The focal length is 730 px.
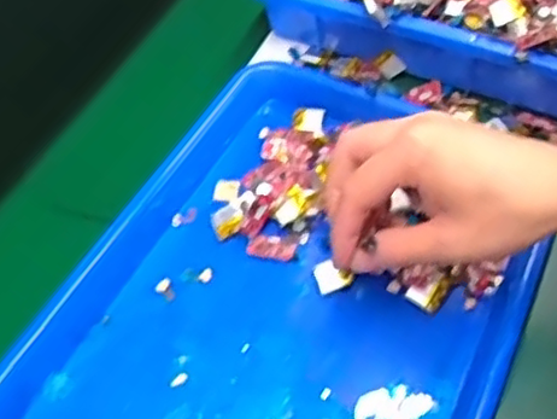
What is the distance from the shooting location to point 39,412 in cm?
43.8

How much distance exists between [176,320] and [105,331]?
0.040m

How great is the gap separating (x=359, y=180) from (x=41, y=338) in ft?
0.709

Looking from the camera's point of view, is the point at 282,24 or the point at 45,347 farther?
the point at 282,24

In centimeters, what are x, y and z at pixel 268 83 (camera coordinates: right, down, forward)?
(-0.7, -9.3, 53.4)

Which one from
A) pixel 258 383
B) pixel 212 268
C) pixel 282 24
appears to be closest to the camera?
pixel 258 383

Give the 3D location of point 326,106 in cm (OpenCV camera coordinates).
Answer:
(3.5, -7.5, 53.0)

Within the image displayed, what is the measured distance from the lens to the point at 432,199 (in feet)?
1.152

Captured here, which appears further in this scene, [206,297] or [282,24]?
[282,24]

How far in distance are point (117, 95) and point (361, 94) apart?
0.407 meters

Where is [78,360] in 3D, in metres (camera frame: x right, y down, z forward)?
(-0.110, 0.083, 0.450)

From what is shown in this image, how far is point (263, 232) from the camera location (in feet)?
1.581

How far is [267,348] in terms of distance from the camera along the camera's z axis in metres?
0.437

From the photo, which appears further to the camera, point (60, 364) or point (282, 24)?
point (282, 24)

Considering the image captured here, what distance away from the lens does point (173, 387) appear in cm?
43.2

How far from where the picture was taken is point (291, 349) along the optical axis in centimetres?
43.6

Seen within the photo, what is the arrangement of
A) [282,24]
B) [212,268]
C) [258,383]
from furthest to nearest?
1. [282,24]
2. [212,268]
3. [258,383]

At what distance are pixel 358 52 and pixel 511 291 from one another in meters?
0.231

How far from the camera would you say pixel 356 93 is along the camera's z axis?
514 mm

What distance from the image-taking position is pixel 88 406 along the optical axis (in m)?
0.436

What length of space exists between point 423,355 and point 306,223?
11.2 centimetres

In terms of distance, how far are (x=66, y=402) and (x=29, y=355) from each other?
0.119ft

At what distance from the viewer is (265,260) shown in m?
0.471
